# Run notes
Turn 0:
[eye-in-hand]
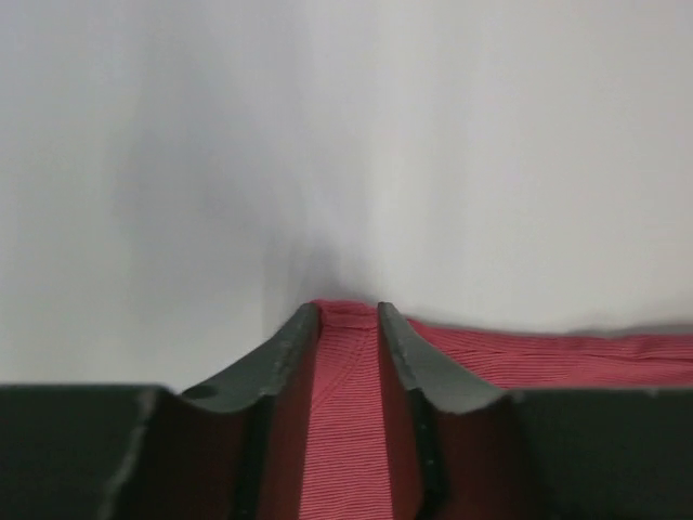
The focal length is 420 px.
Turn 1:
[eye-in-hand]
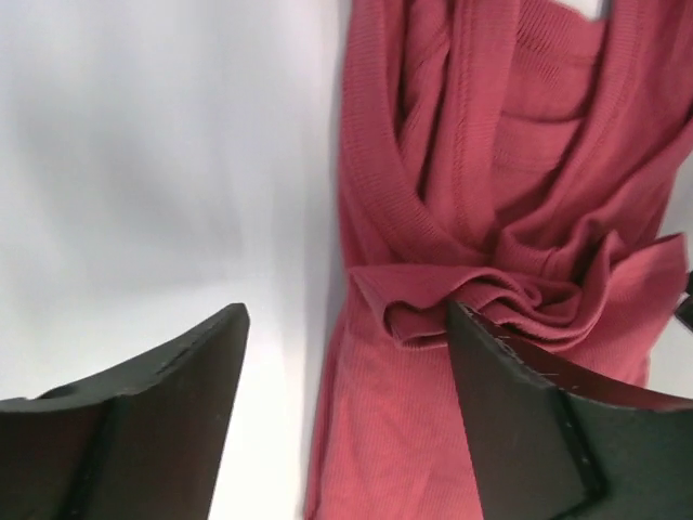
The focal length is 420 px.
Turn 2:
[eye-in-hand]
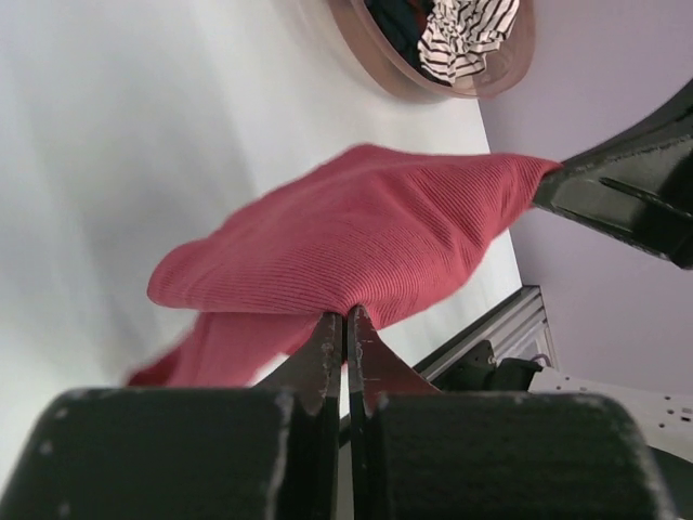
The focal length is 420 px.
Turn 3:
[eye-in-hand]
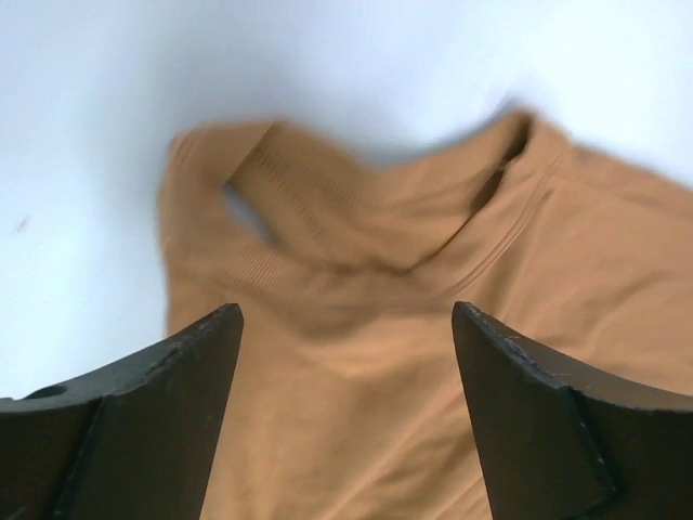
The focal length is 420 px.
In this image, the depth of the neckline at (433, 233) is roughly 8.4 in.
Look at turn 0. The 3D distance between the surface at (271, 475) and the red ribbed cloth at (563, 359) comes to 7.2 in.
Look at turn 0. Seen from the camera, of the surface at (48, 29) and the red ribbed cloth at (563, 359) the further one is the red ribbed cloth at (563, 359).
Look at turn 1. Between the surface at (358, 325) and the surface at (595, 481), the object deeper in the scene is the surface at (358, 325).
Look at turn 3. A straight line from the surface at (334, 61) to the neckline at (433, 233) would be 3.6 in long.
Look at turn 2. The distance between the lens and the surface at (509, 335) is 31.7 in.
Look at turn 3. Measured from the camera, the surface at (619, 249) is 9.4 in away.
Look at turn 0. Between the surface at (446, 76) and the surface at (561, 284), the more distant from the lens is the surface at (561, 284).
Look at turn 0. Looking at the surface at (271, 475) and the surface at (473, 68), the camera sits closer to the surface at (271, 475).
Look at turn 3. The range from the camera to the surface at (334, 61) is 7.2 in.
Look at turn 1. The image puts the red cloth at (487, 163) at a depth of 6.3 in.
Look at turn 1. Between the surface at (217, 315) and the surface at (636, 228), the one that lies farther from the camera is the surface at (636, 228).
